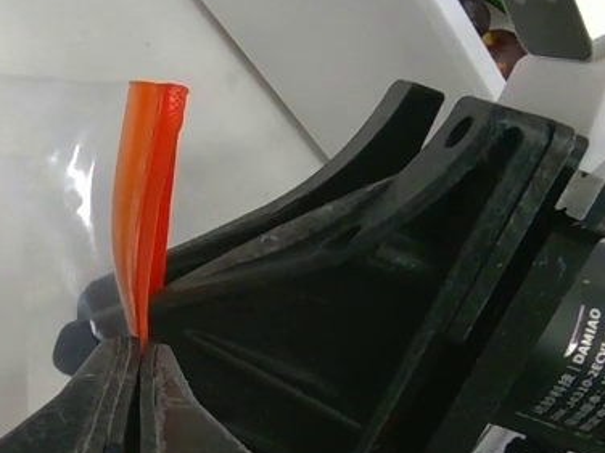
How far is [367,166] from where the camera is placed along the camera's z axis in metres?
0.207

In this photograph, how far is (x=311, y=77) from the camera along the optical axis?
1.513ft

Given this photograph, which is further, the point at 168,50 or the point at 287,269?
the point at 168,50

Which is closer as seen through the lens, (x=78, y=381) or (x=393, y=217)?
(x=78, y=381)

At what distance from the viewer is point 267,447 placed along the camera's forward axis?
171 mm

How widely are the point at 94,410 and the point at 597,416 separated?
0.437 feet

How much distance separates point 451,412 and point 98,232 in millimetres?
232

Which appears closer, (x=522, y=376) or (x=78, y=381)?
(x=78, y=381)

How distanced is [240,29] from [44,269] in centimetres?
21.2

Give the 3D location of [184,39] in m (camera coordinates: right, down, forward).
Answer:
(-0.075, -0.116, 0.437)

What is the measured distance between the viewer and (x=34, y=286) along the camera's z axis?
31.4 cm

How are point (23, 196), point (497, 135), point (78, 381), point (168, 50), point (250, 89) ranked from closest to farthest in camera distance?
point (78, 381), point (497, 135), point (23, 196), point (168, 50), point (250, 89)

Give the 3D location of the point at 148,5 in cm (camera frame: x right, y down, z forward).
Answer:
(-9.2, -13.2, 41.7)

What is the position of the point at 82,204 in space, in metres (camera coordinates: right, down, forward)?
(-0.112, -0.011, 0.345)

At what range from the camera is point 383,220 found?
0.517 feet

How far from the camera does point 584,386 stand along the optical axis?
0.179 meters

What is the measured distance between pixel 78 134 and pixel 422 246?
24.5 centimetres

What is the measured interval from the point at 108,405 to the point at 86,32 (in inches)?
12.40

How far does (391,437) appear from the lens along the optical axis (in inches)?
6.95

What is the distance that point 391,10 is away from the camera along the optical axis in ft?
1.291

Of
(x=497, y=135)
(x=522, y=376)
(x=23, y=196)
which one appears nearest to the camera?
(x=497, y=135)

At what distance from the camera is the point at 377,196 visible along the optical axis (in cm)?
17.3

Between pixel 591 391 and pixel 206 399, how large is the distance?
0.092 metres
